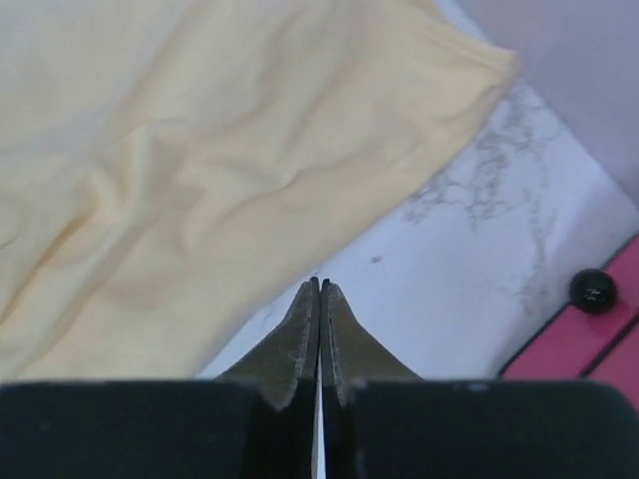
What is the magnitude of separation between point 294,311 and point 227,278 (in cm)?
17.9

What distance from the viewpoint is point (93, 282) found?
272mm

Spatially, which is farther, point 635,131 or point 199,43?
point 635,131

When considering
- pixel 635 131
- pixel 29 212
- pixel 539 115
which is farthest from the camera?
pixel 539 115

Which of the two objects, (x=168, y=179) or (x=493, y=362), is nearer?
(x=168, y=179)

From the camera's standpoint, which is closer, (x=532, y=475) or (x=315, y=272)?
(x=532, y=475)

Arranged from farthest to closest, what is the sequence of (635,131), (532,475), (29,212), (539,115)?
(539,115) > (635,131) > (29,212) > (532,475)

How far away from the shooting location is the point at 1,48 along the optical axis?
0.259 m

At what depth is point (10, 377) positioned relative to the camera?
0.261 meters

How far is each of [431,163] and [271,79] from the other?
119 millimetres

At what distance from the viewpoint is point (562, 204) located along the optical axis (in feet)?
1.130

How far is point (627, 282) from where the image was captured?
0.314 meters

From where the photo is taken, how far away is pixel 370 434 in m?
0.032

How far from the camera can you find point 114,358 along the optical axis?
276mm

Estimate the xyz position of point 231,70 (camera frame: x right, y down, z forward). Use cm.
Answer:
(-5.1, -9.9, 27.5)

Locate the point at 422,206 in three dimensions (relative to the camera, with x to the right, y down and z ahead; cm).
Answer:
(6.9, -2.2, 31.9)

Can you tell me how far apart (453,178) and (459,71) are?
74 mm

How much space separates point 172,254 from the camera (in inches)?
11.10

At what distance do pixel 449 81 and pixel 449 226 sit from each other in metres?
0.099

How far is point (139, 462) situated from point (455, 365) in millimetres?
322

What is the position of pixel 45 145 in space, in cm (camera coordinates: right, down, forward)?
(-15.2, -5.2, 26.5)

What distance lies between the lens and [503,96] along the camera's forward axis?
13.05 inches

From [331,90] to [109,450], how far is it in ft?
0.960
